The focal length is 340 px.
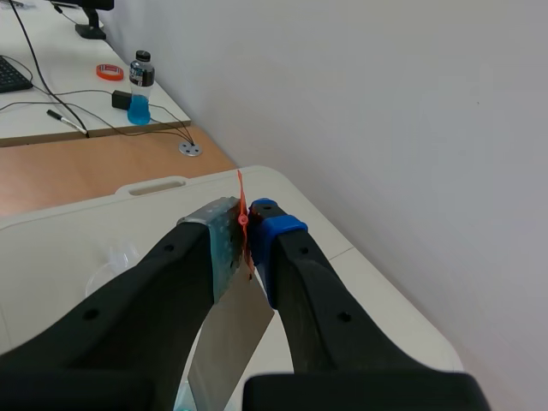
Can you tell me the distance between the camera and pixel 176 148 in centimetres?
105.2

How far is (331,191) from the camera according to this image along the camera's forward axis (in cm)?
83.3

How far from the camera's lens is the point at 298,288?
0.258 feet

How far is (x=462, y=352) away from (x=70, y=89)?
132.6cm

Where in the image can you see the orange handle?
(241,206)

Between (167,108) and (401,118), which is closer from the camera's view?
(401,118)

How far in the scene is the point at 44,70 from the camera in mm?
1110

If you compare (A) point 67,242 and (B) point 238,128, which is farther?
(B) point 238,128

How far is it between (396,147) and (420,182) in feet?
0.285

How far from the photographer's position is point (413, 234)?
27.81 inches

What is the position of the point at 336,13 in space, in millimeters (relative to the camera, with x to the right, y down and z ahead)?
(122, -400, 697)

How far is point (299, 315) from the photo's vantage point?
78mm

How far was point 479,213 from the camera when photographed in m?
0.604

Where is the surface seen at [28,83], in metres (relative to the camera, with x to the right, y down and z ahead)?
(-0.766, -0.368, 1.011)

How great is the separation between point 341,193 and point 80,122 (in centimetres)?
78.5

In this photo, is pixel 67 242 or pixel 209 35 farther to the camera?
pixel 209 35

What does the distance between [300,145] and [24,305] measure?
25.78 inches

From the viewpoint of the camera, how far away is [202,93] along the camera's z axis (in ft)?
3.651
